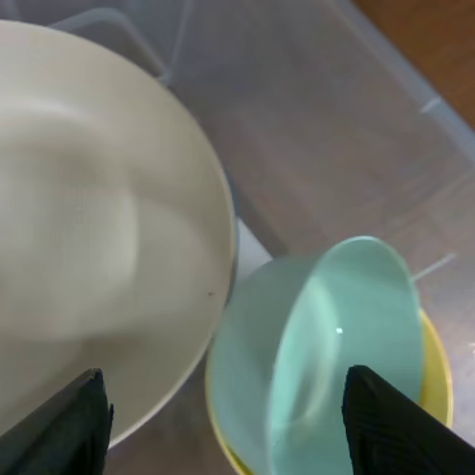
which direction does the white bowl seen at (23, 248) need to be dragged to reach the yellow bowl seen at (436, 391), right or left?
Options: right | left
right
Picture-wise, does getting the white bowl seen at (23, 248) to the yellow bowl seen at (436, 391) require moving it down or up?
Options: down | up
down
